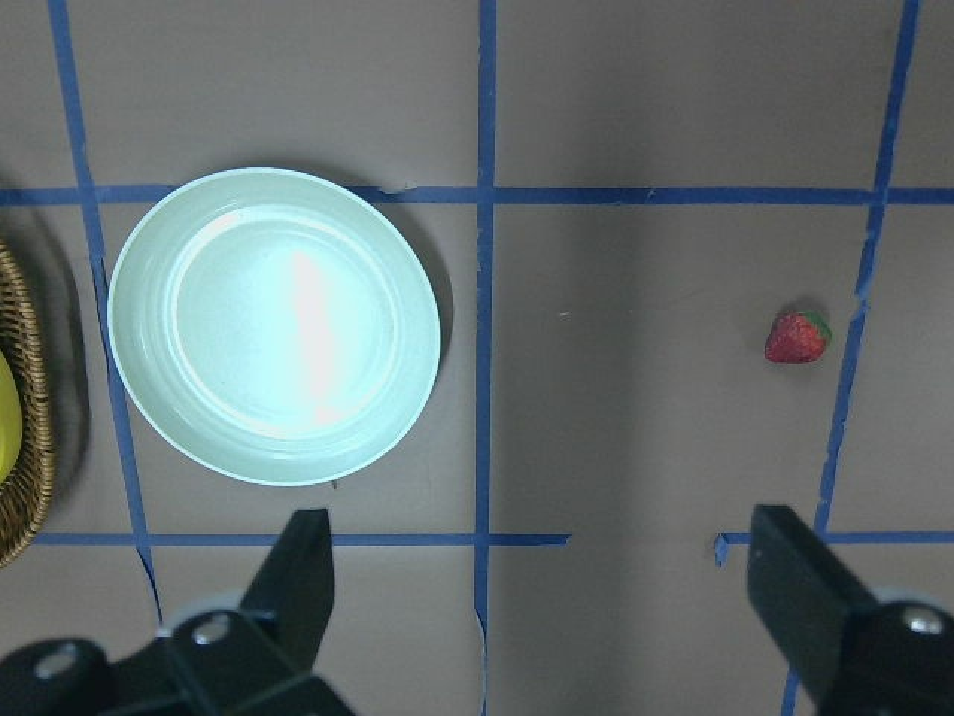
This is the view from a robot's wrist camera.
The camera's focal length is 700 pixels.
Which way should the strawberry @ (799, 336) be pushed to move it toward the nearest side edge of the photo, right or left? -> Right.
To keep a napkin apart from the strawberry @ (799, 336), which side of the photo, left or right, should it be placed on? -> Left.
